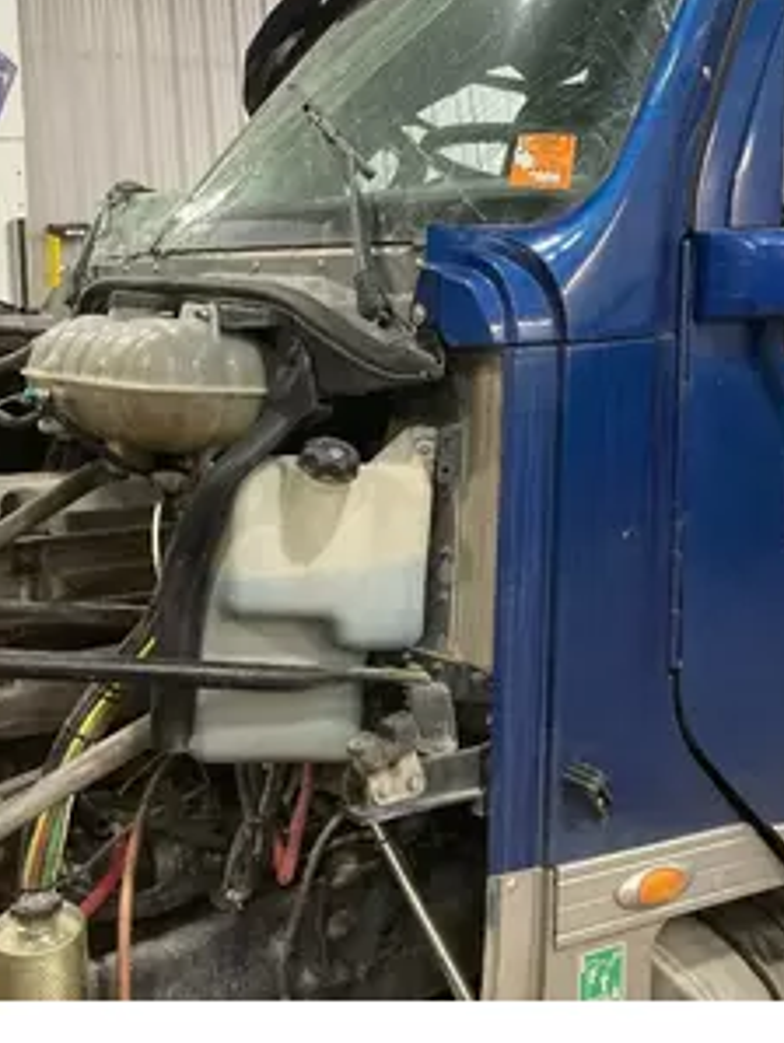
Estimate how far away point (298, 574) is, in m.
1.765
